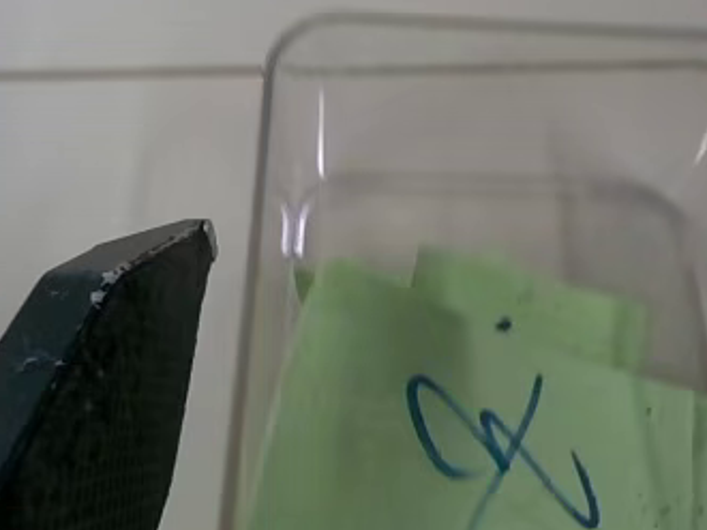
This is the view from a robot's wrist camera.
Input: Pushed sideways the short way to the frame's border, which border does the green note at 573,322 hit, right or left?
Output: right
Input: Which side of centre, left or right, is the only one the green note at 573,322 is present in?
Output: right
